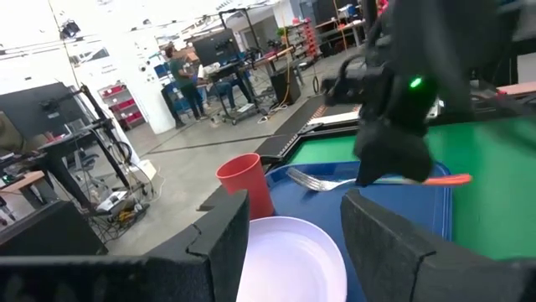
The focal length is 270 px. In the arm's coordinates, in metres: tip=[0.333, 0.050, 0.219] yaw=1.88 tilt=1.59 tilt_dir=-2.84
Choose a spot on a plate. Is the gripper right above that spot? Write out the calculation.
Plate: pixel (293, 271)
Spot straight below the gripper: below the image
Gap right in the image ≈ -0.042 m
Gap up in the image ≈ 0.196 m
Image right, in the arm's axes = (cos(yaw), sin(yaw)) = (cos(1.88), sin(1.88)) = (-0.304, 0.953)
Image up, in the arm's axes = (-sin(yaw), cos(yaw)) = (-0.953, -0.304)
Move = gap right * image right + gap up * image up = -0.042 * (-0.304, 0.953) + 0.196 * (-0.953, -0.304) = (-0.174, -0.100) m
Goal = tip + move = (0.333, 0.050) + (-0.174, -0.100) = (0.159, -0.050) m
Length of the move = sqrt((-0.174)^2 + (-0.100)^2) = 0.201 m
Lined up (within 0.02 m)? 0.201 >= 0.02, so no
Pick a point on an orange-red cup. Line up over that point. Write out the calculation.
Orange-red cup: pixel (252, 179)
Spot straight below the gripper: below the image
Gap right in the image ≈ -0.080 m
Gap up in the image ≈ 0.328 m
Image right, in the arm's axes = (cos(yaw), sin(yaw)) = (cos(1.88), sin(1.88)) = (-0.304, 0.953)
Image up, in the arm's axes = (-sin(yaw), cos(yaw)) = (-0.953, -0.304)
Move = gap right * image right + gap up * image up = -0.080 * (-0.304, 0.953) + 0.328 * (-0.953, -0.304) = (-0.288, -0.176) m
Goal = tip + move = (0.333, 0.050) + (-0.288, -0.176) = (0.045, -0.126) m
Length of the move = sqrt((-0.288)^2 + (-0.176)^2) = 0.338 m
Lined up to begin with (within 0.02 m)? 0.338 >= 0.02, so no
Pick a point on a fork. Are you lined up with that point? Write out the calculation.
Fork: pixel (306, 180)
Spot straight below the gripper: below the image
Gap right in the image ≈ 0.008 m
Gap up in the image ≈ 0.408 m
Image right, in the arm's axes = (cos(yaw), sin(yaw)) = (cos(1.88), sin(1.88)) = (-0.304, 0.953)
Image up, in the arm's axes = (-sin(yaw), cos(yaw)) = (-0.953, -0.304)
Move = gap right * image right + gap up * image up = 0.008 * (-0.304, 0.953) + 0.408 * (-0.953, -0.304) = (-0.391, -0.116) m
Goal = tip + move = (0.333, 0.050) + (-0.391, -0.116) = (-0.058, -0.066) m
Length of the move = sqrt((-0.391)^2 + (-0.116)^2) = 0.408 m
Lined up (within 0.02 m)? 0.408 >= 0.02, so no
